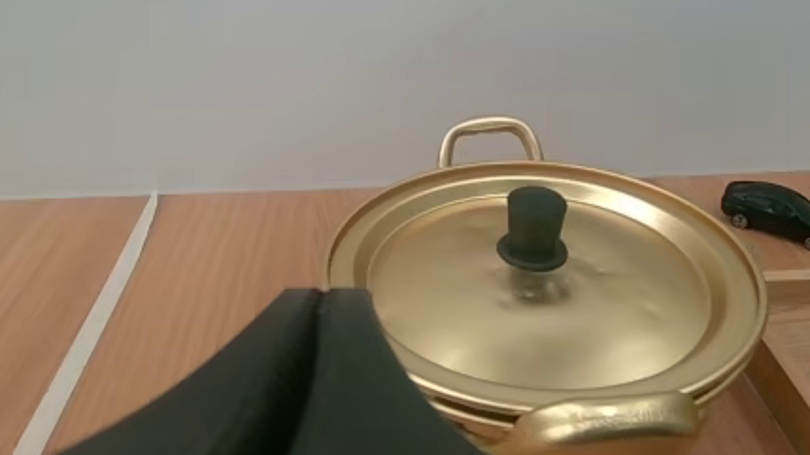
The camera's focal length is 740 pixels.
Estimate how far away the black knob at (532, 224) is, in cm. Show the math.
Actual span ≈ 3.2 cm
Edge pixels: (532, 187), (532, 270)
Span in pixels = 270 − 187 = 83 px
Depth = focal length × actual span / span in pixels = 740 × 3.2 / 83 = 28.5 cm
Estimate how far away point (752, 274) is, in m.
0.281
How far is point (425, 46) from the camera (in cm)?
47.4
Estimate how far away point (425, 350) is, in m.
0.254
